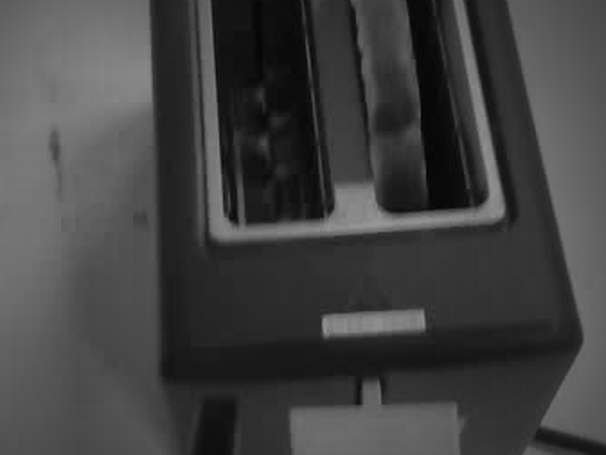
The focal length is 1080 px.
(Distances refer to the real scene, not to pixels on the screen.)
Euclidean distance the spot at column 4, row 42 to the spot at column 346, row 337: 13 in.
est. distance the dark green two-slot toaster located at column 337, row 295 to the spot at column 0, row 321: 9 in.
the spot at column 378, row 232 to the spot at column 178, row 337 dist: 3 in.
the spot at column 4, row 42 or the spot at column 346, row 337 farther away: The spot at column 4, row 42.
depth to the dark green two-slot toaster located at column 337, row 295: 13 in.
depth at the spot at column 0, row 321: 19 in.
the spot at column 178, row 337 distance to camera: 12 in.
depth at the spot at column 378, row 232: 13 in.
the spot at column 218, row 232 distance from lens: 13 in.
